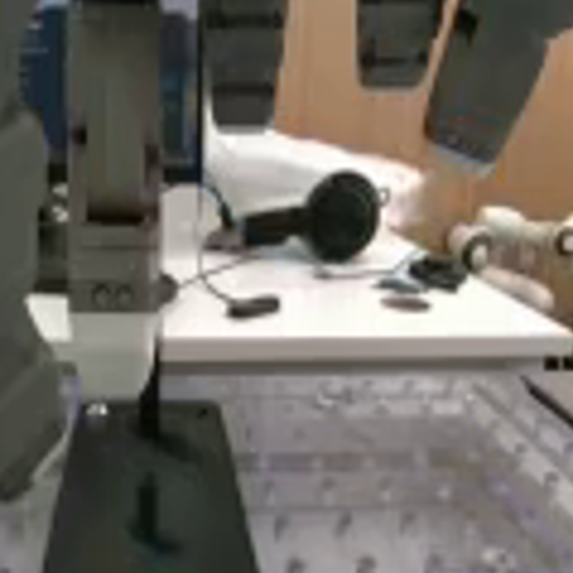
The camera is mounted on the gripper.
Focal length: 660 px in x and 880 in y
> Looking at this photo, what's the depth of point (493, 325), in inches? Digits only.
30.0
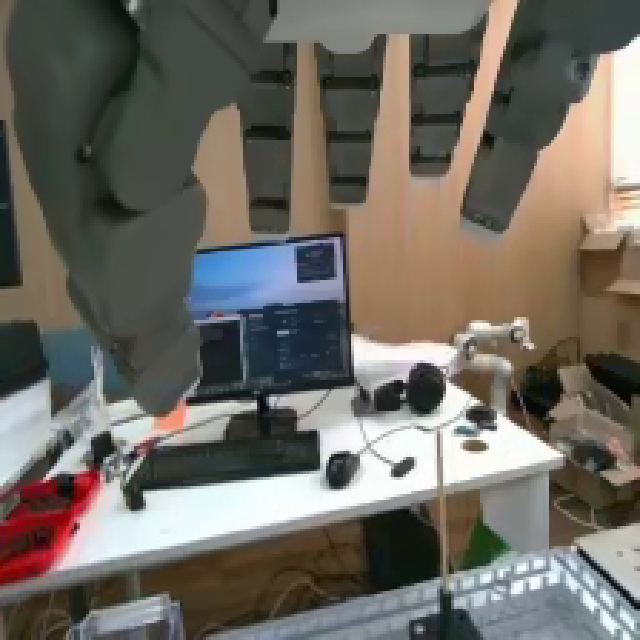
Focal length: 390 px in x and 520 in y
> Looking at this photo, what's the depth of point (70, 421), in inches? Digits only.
41.9
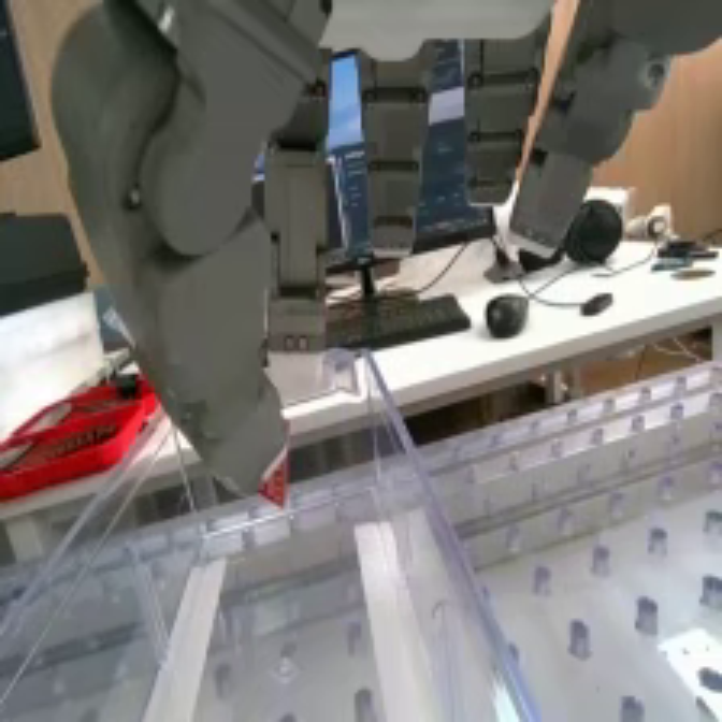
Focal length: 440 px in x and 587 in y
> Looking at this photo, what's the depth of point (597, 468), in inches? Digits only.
8.8
